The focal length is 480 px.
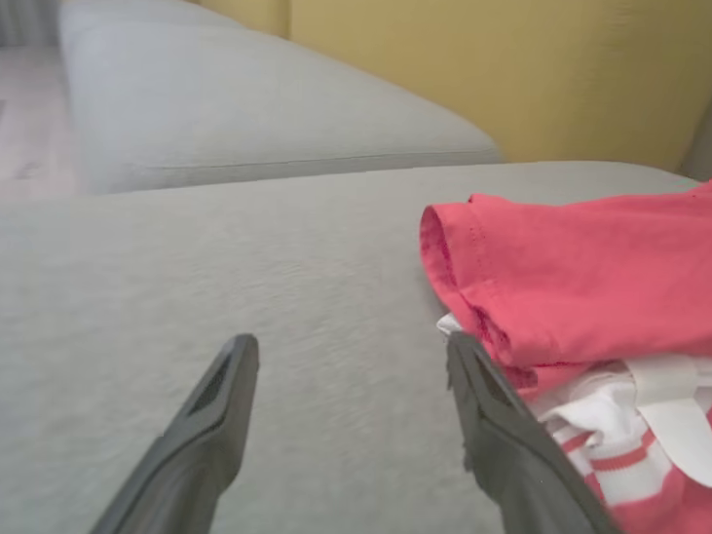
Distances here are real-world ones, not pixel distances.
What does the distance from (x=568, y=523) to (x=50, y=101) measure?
7.411ft

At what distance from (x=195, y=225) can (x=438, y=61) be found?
2.429ft

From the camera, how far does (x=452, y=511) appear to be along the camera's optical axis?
138 millimetres

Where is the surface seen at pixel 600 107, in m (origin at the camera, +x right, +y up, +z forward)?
(0.333, 0.216, 0.668)

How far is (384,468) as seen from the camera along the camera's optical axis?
0.482 feet

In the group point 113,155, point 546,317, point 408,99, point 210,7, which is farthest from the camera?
point 210,7

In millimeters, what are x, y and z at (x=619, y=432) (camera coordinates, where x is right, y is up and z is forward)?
(83, -52, 146)

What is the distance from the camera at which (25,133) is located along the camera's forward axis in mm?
1513

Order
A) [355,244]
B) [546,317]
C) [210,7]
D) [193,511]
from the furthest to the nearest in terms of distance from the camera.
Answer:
[210,7] > [355,244] > [546,317] > [193,511]

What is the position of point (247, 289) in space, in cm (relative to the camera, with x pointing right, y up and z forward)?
(-5.0, -1.1, 21.9)

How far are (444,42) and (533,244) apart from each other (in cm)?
76.0

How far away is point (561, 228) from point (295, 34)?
1423 millimetres

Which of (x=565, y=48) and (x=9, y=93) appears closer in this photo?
(x=565, y=48)

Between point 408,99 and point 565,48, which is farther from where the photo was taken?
point 408,99

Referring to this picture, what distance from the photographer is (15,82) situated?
2.083m

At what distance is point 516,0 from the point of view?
72.2 cm

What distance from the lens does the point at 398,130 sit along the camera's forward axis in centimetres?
64.5

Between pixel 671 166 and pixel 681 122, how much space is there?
0.077m

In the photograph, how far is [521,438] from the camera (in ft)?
0.246

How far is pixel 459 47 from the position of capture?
2.748 ft

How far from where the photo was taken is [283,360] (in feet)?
0.598

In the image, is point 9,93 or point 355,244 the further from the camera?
point 9,93

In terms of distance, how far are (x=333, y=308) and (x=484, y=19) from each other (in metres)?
0.729
